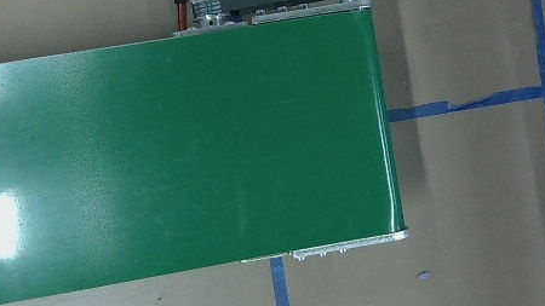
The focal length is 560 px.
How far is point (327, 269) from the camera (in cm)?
44.1
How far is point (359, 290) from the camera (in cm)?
44.4
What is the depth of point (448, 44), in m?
0.44
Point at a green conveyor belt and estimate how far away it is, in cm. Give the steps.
Location: (143, 169)
Opposite edges: (123, 47), (159, 275)
Size in the image = √((159 − 123)² + (275 − 47)²) = 231 px
Real size ≈ 14.9 cm
Distance = focal length × real size / size in the image = 560 × 14.9 / 231 = 36.1 cm
